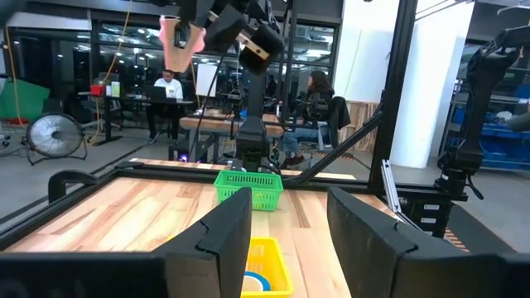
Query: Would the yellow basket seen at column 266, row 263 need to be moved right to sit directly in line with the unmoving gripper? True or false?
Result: True.
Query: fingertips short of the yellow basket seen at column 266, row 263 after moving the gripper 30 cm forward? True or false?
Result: False.
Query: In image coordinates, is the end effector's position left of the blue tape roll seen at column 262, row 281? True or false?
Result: False.
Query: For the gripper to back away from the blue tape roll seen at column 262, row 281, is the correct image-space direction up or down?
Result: Up.
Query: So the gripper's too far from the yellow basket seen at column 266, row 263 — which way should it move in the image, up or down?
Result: Down.
